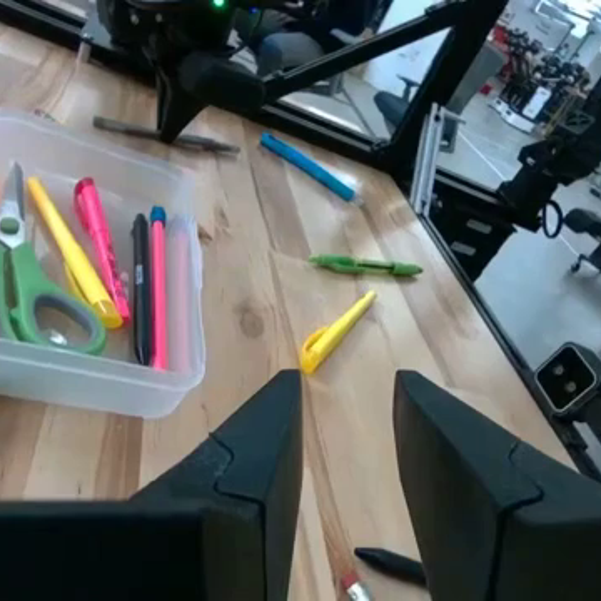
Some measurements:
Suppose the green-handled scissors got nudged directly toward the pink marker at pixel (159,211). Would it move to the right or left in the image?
right
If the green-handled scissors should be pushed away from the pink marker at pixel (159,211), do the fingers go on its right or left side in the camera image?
right
